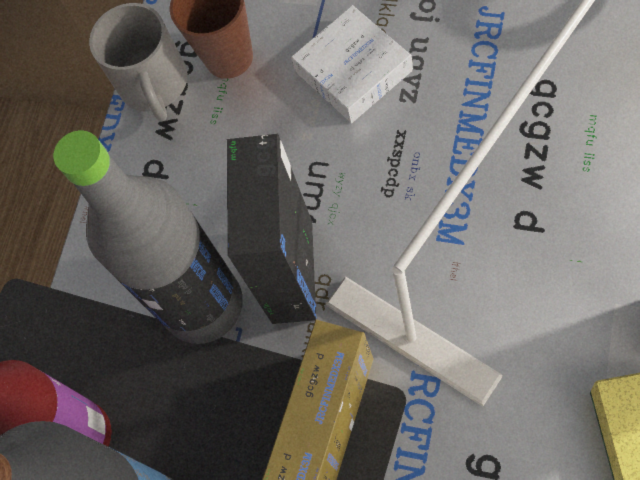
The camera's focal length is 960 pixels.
- distant one of the bottle at column 151, row 243, the cup at column 221, row 45: the cup
- the box at column 352, row 63 → the bottle at column 151, row 243 length: 32.6 centimeters
- the mug at column 132, row 45 depth estimate: 96.3 centimeters
- lens-to-spot at pixel column 193, row 326 distance: 80.9 centimeters
- distant one of the spot at pixel column 27, row 452, the spot at pixel column 627, row 207: the spot at pixel column 627, row 207
